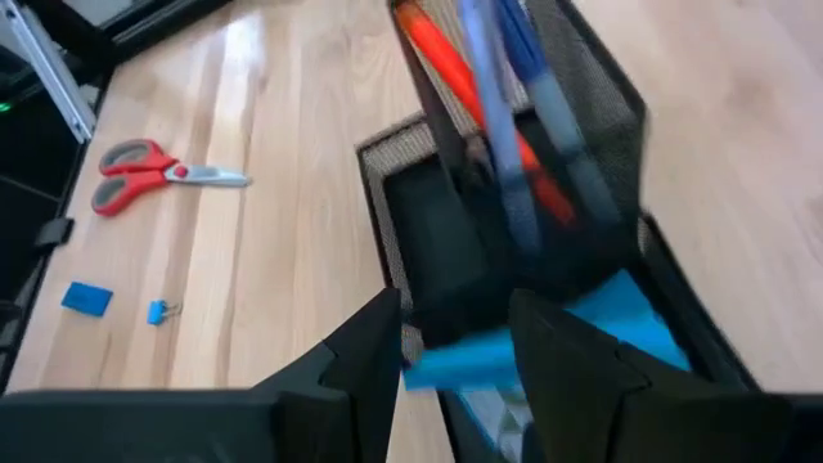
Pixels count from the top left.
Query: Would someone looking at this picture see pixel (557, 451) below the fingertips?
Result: Yes.
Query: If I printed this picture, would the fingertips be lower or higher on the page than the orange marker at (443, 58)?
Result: The fingertips are lower in the picture.
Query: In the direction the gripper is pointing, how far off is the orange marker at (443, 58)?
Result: Close to 7.1 cm.
